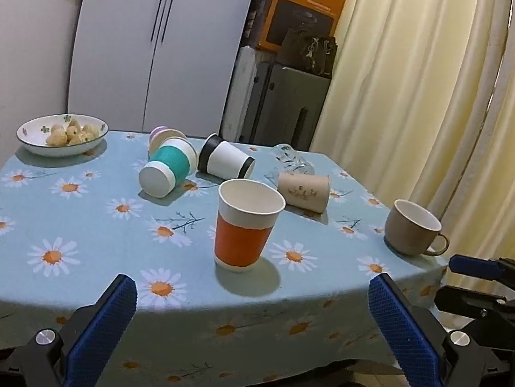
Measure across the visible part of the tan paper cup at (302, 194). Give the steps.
Real size ≈ 6.1 cm
Edge pixels: (301, 208), (305, 173)
Apparent size = √((305 − 301)² + (208 − 173)²) = 35 px
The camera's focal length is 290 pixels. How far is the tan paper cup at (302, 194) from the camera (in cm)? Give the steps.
Distance from the camera = focal length × real size ÷ apparent size = 290 × 6.1 ÷ 35 = 50.5 cm
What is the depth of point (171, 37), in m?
1.469
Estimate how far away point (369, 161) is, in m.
1.335
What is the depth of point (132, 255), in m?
0.310
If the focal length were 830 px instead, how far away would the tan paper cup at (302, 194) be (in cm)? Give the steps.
Distance from the camera = focal length × real size ÷ apparent size = 830 × 6.1 ÷ 35 = 144.7 cm
